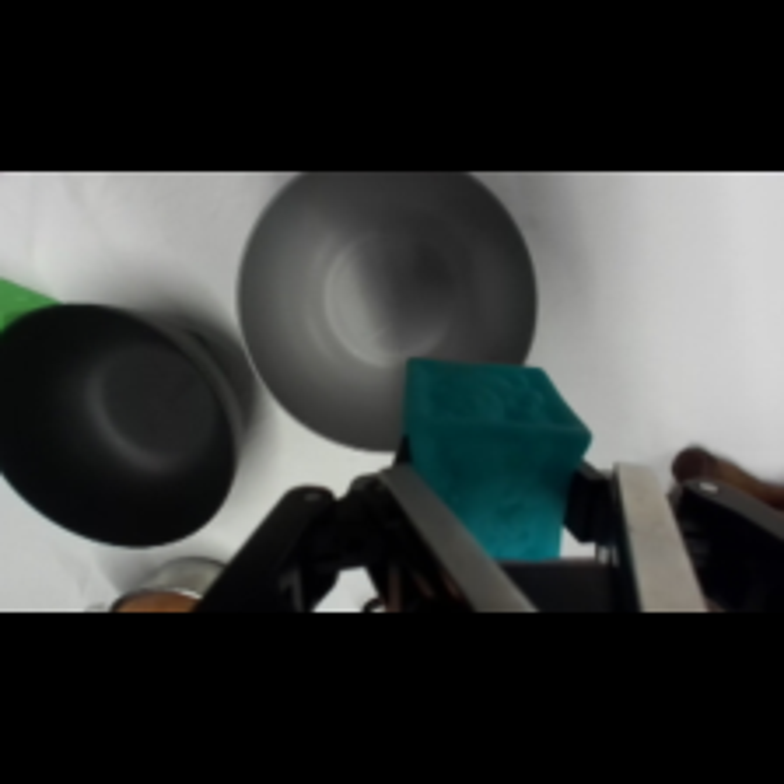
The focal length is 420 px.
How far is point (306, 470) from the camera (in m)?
0.352
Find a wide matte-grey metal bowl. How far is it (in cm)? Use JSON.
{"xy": [348, 278], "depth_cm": 30.0}
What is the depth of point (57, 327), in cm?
28.1
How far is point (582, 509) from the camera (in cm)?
12.7
